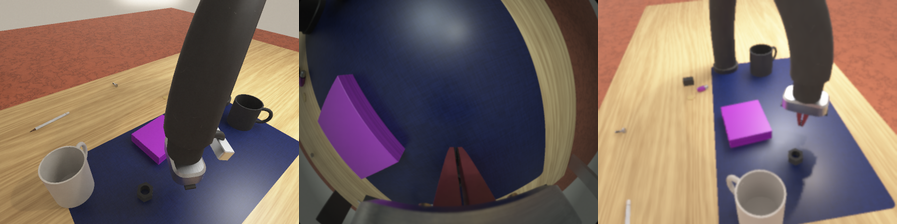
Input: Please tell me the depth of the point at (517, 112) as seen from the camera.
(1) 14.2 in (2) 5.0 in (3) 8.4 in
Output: 2
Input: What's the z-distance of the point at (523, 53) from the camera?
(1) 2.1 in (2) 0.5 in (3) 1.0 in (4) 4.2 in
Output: 4
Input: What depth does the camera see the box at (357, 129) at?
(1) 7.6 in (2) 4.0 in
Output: 2
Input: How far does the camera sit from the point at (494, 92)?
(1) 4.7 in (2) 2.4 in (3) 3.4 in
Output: 1
